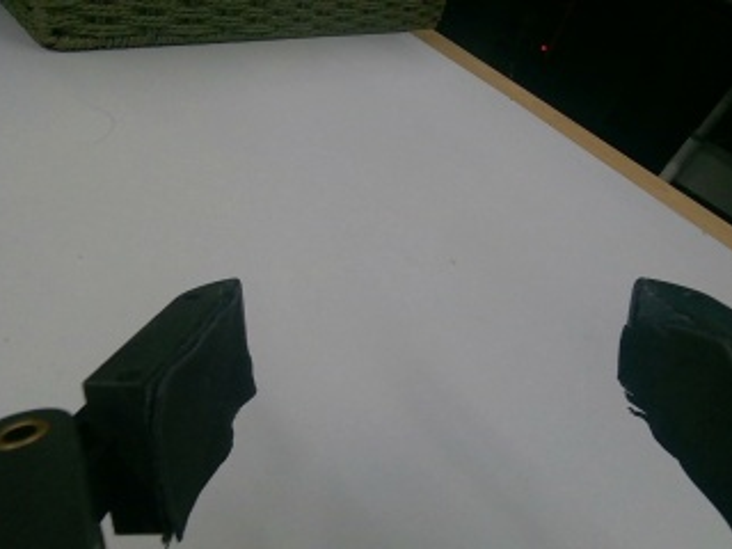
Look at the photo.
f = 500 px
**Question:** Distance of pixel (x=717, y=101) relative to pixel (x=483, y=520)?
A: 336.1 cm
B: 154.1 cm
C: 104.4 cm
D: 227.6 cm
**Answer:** B

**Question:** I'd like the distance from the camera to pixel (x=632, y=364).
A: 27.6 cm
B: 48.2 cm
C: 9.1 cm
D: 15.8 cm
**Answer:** C

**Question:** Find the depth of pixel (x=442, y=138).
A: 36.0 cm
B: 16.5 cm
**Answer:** A

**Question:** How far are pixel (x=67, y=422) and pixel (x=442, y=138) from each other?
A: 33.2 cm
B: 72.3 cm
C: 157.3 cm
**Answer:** A

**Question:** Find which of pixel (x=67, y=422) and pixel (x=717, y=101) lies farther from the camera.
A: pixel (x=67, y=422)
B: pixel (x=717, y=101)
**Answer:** B

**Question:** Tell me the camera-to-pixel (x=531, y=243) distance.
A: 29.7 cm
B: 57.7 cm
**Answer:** A

